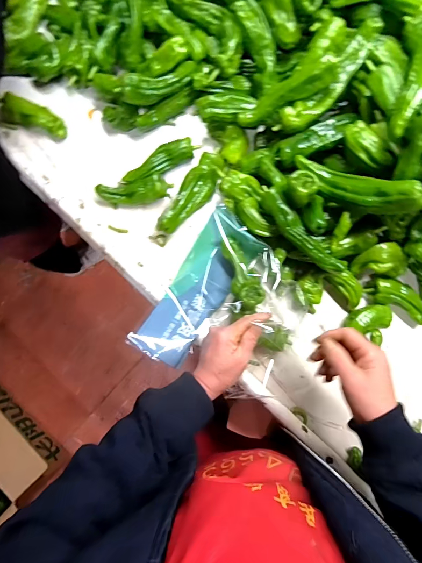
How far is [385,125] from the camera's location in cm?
43.0

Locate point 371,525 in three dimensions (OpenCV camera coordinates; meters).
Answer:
(0.126, 0.193, 0.228)

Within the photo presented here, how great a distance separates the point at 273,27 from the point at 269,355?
1.691ft

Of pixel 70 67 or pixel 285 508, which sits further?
pixel 70 67

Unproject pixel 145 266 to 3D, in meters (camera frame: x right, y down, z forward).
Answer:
(-0.108, -0.020, 0.544)

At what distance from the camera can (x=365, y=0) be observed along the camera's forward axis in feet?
1.633

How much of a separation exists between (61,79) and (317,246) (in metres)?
0.525

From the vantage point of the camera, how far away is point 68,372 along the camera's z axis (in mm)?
1319

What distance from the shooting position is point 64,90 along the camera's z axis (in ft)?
1.972

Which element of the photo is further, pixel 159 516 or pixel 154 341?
pixel 154 341

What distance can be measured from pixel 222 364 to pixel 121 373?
38.26 inches

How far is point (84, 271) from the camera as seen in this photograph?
1.331 m

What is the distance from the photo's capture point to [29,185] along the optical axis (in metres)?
0.568

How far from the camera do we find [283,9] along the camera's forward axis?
1.677 ft

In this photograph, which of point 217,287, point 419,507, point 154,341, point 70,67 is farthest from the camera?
point 70,67

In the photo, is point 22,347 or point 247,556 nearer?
point 247,556

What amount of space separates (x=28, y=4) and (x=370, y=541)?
878mm

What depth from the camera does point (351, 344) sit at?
37.1cm

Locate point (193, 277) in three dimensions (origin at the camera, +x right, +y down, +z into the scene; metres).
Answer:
(-0.026, -0.002, 0.509)

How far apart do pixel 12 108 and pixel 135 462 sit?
22.88 inches

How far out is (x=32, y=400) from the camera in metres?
1.307

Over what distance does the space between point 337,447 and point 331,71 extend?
558mm

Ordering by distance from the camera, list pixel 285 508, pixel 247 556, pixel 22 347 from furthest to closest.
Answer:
1. pixel 22 347
2. pixel 285 508
3. pixel 247 556
